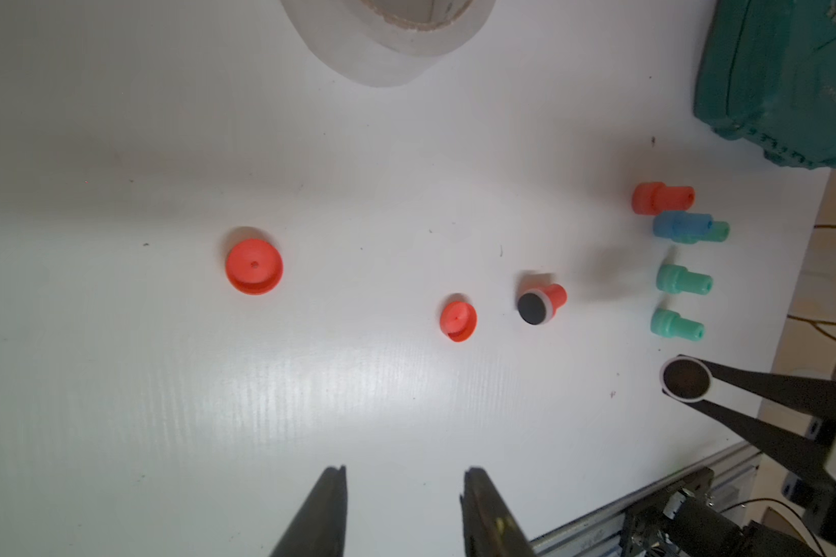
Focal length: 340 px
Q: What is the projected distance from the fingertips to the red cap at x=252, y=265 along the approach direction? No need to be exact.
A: Around 10 cm
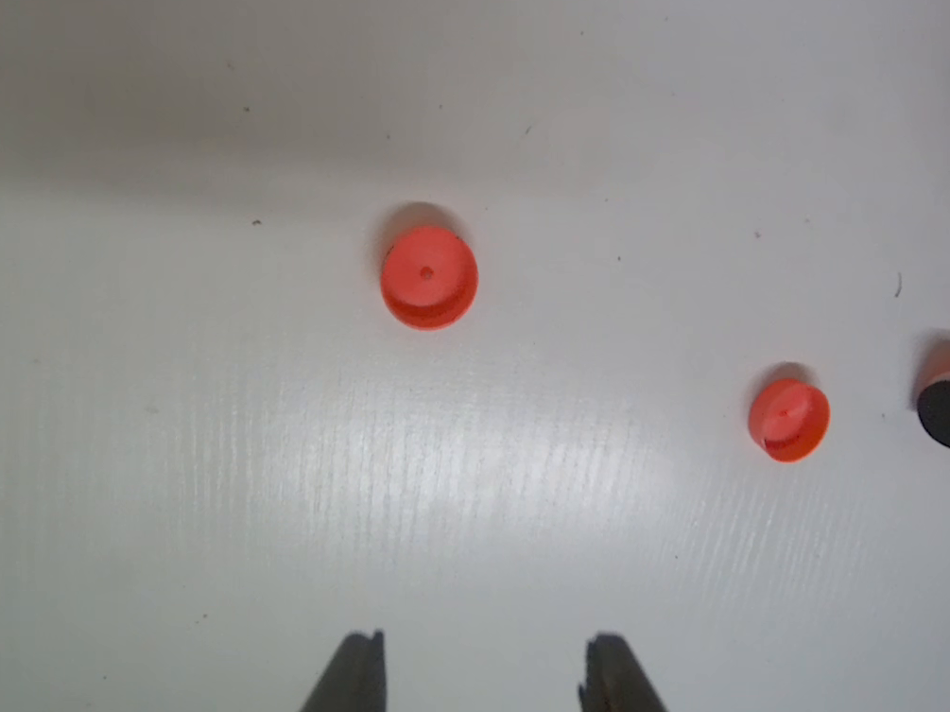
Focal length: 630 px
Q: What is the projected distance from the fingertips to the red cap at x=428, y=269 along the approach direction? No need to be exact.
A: Around 10 cm
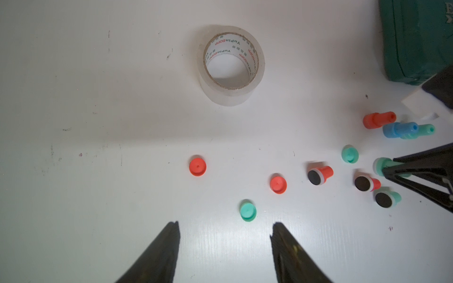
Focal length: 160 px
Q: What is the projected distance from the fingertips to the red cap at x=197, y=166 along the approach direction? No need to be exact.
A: Around 14 cm
